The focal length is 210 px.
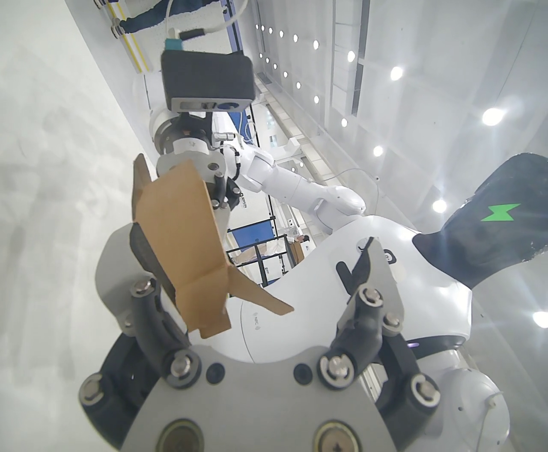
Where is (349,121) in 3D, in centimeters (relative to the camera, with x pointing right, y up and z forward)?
(195.4, 242.9, 449.4)

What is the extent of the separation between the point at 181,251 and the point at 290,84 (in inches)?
289.06

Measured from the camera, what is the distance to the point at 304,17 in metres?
4.260

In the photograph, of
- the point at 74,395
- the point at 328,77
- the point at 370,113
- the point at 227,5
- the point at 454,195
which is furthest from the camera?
the point at 328,77

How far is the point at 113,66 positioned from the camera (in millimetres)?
1779

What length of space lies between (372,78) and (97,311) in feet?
15.928

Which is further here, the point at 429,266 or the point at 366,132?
the point at 366,132

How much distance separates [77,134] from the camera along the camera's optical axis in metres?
0.333

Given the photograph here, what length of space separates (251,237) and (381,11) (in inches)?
166.67

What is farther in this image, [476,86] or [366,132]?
[366,132]

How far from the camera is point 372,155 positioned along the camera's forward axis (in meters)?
4.294

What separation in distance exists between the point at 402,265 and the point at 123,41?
323.6 cm

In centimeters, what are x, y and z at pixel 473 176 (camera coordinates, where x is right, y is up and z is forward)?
(297.3, 74.5, 268.2)

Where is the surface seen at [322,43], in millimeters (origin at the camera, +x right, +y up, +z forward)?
(1302, 4021, 4197)

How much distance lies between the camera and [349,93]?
4131 mm

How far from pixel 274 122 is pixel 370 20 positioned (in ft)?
11.318

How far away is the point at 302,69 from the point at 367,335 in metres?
6.776

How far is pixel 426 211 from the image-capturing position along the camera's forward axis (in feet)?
11.801

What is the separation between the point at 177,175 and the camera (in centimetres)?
19.0

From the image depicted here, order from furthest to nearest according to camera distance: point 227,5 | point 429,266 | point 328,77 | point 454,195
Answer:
1. point 328,77
2. point 454,195
3. point 227,5
4. point 429,266

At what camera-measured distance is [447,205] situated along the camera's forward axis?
10.501 feet

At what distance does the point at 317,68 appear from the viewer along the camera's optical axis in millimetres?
4723
